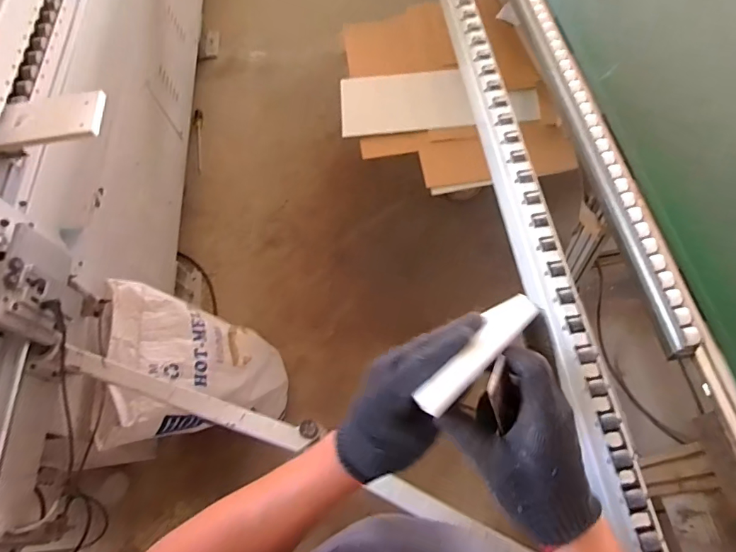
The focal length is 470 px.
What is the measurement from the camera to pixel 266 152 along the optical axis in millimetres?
2162

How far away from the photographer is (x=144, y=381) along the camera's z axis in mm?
1056

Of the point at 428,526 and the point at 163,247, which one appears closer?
the point at 428,526

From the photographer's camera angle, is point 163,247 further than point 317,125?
No

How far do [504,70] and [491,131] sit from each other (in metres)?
1.201

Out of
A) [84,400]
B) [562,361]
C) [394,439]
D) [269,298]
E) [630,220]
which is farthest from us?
[269,298]

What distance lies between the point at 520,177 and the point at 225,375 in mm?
1015

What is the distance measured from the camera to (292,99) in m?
2.171

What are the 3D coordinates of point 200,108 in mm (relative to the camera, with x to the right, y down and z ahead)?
(-793, -804, 2329)

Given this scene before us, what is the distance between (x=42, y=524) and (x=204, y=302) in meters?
1.037

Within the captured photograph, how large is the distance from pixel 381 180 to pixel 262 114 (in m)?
0.692

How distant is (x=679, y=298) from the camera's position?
2.534 ft

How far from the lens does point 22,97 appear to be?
1162 mm

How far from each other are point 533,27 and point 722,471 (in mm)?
1119

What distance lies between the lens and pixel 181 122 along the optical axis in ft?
6.816

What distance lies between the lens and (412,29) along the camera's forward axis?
1.973 m

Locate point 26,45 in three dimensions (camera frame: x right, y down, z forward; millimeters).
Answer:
(-797, -543, 1187)

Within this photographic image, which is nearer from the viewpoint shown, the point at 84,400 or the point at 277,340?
the point at 84,400

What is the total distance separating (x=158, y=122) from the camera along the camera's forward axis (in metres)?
1.824

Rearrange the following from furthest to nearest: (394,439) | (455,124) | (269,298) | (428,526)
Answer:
(269,298) → (455,124) → (428,526) → (394,439)

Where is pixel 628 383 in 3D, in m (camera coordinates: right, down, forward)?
(0.926, 0.383, 1.565)

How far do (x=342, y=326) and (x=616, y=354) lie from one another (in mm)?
1035

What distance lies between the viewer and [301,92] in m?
2.183
